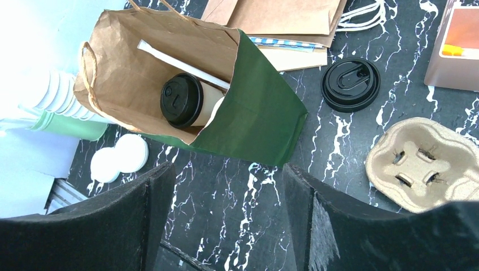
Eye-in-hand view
<question>How much space is there between your fingertips and the black lid @ [351, 78] (cm)? Digits only.</question>
<answer>31.9</answer>
<question>How far is the big green bag @ [252, 132] laterally from where the fingertips are (cm)? Digits only. Positive means left.</question>
<answer>-2.3</answer>
<question>How far forward must the end effector still travel before its fingertips draw level with the big green bag @ [252, 132] (cm)? Digits only.</question>
<answer>10.4</answer>
